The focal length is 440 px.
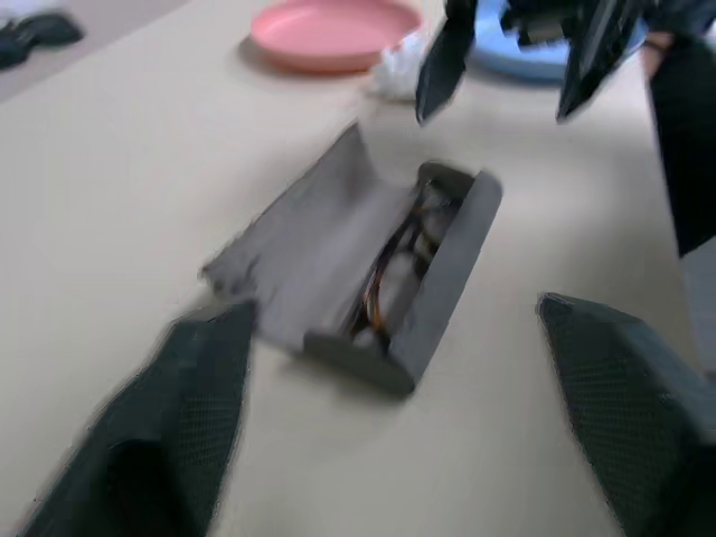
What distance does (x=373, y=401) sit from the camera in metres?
0.209

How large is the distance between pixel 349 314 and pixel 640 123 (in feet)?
1.098

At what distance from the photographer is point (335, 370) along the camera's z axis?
222 mm

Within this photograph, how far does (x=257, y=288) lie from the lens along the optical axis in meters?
0.248

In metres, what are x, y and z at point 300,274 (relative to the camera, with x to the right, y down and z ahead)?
(-0.035, 0.003, 0.264)

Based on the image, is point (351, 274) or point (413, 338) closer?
point (413, 338)

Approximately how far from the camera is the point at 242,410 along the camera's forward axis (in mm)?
89

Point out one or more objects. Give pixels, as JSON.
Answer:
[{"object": "thin wire-rimmed glasses", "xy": [395, 264]}]

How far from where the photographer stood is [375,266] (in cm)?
26.8

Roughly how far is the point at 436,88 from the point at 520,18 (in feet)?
0.228

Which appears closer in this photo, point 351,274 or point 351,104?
point 351,274

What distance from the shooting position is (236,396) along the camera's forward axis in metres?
0.086

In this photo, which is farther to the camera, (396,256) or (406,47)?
(406,47)

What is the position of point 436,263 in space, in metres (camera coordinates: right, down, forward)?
(0.041, -0.004, 0.233)

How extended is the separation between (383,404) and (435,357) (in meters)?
0.037

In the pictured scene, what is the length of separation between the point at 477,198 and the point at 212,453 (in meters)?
0.233

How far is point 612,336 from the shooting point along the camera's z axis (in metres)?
0.073

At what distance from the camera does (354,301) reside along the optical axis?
0.250m
